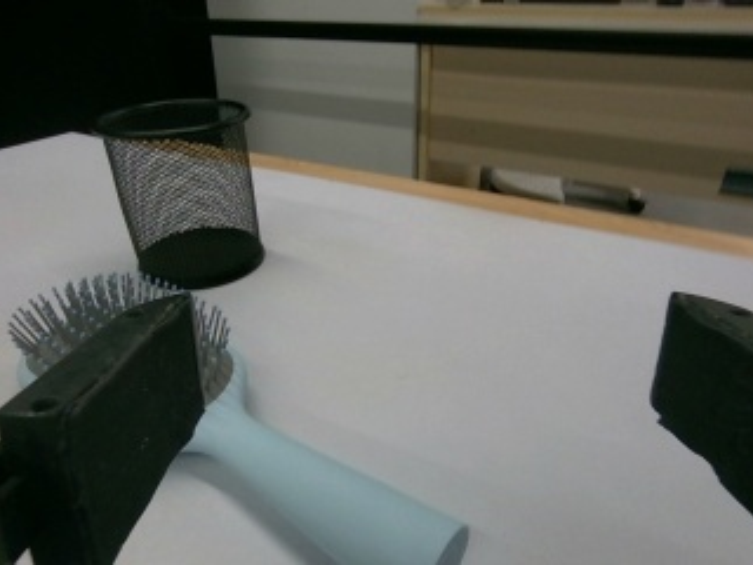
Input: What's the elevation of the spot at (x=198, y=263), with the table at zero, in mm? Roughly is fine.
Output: 17mm
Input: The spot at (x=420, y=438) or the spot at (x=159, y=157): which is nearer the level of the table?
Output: the spot at (x=420, y=438)
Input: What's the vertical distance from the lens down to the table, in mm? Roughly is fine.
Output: 161mm
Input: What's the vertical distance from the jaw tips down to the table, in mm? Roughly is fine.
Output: 99mm
